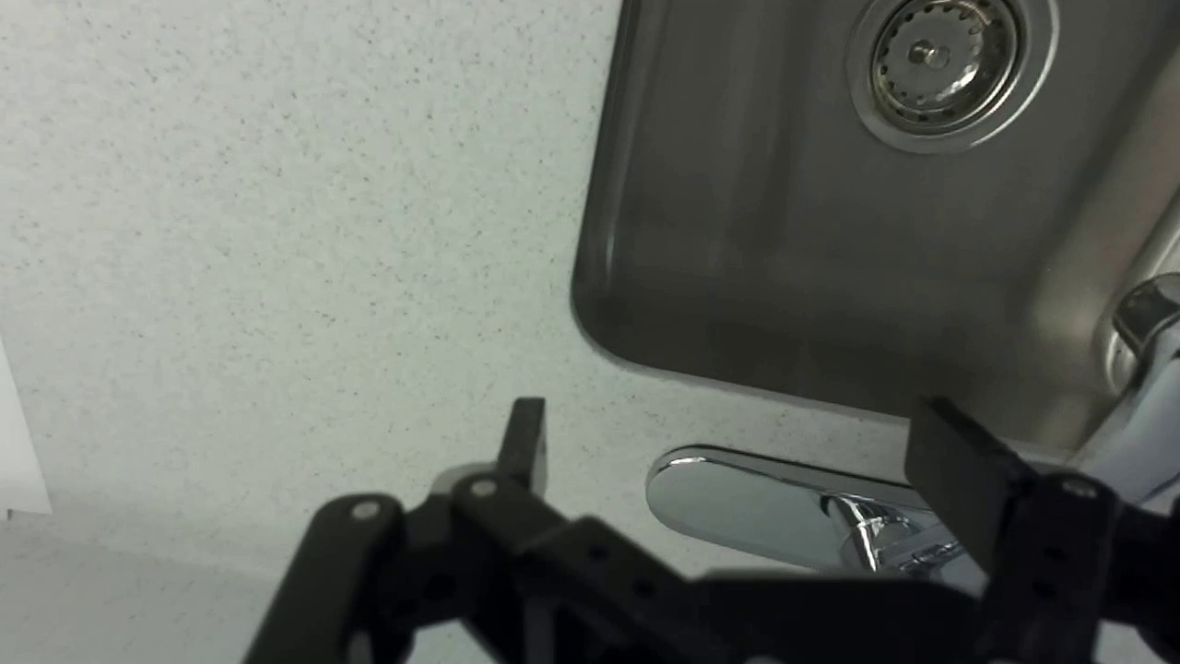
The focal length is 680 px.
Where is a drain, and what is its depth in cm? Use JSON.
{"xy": [948, 56], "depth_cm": 41.4}
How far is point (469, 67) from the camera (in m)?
0.28
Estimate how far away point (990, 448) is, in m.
0.13
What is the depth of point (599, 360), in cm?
34.4
